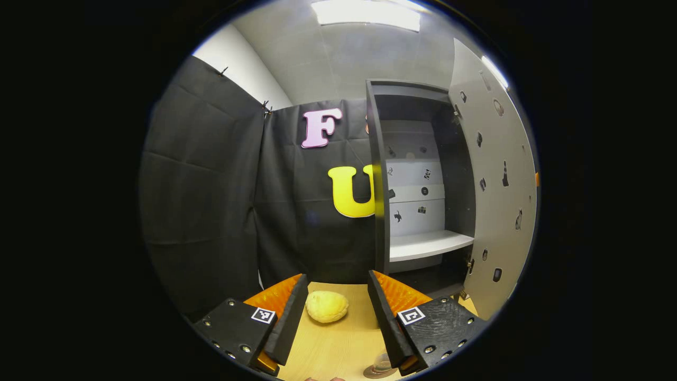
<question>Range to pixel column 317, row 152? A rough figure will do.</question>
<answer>~99 cm</answer>
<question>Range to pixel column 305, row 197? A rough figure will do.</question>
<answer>~96 cm</answer>
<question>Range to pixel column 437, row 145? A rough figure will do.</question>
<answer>~72 cm</answer>
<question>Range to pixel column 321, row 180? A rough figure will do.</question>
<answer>~97 cm</answer>
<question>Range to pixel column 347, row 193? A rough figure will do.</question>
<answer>~94 cm</answer>
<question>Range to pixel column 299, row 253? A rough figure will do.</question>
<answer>~94 cm</answer>
